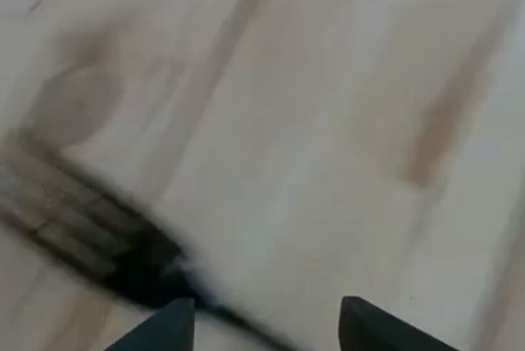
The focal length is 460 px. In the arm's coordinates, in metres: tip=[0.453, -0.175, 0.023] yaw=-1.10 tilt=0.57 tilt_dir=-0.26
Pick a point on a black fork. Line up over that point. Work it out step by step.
Black fork: pixel (68, 213)
Where the gripper would land: (232, 311)
Offset right in the image ≈ -0.045 m
Offset up in the image ≈ 0.026 m
Image right, in the arm's axes = (cos(yaw), sin(yaw)) = (cos(-1.10), sin(-1.10)) = (0.454, -0.891)
Image up, in the arm's axes = (-sin(yaw), cos(yaw)) = (0.891, 0.454)
Move = offset right * image right + offset up * image up = -0.045 * (0.454, -0.891) + 0.026 * (0.891, 0.454) = (0.003, 0.052) m
New position = tip + move = (0.453, -0.175) + (0.003, 0.052) = (0.456, -0.123) m
Distance to move = sqrt(0.003^2 + 0.052^2) = 0.052 m
Lined up before the move (within 0.02 m)? 0.052 >= 0.02, so no
